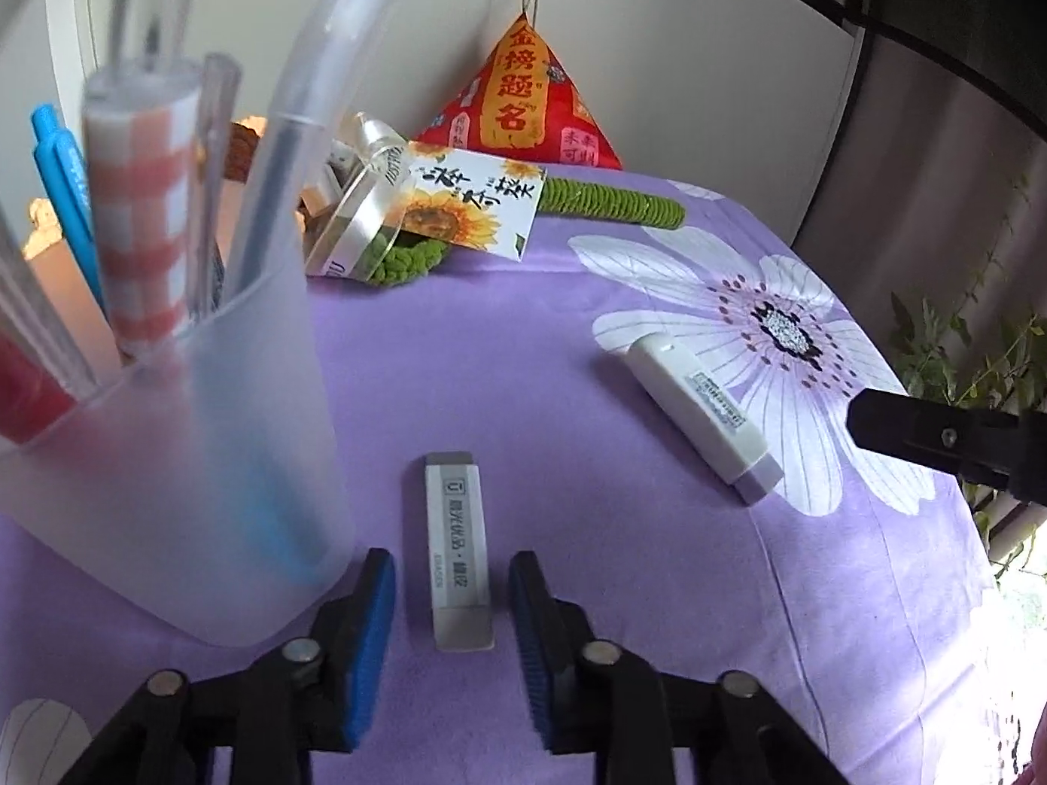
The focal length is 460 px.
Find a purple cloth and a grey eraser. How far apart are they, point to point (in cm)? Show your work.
Purple cloth: pixel (607, 558), depth ≈ 13.4 cm
Grey eraser: pixel (458, 550), depth ≈ 12.3 cm
Gap in the image plane ≈ 4.6 cm
Depth gap = 13.4 - 12.3 = 1.1 cm
Straight-line distance = sqrt(gap in the image plane^2 + depth gap^2) = sqrt(4.6^2 + 1.1^2) = 4.7 cm
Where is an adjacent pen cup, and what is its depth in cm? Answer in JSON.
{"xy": [170, 483], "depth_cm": 5.7}
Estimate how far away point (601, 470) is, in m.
0.15
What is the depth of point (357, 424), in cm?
15.8
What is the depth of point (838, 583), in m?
0.13
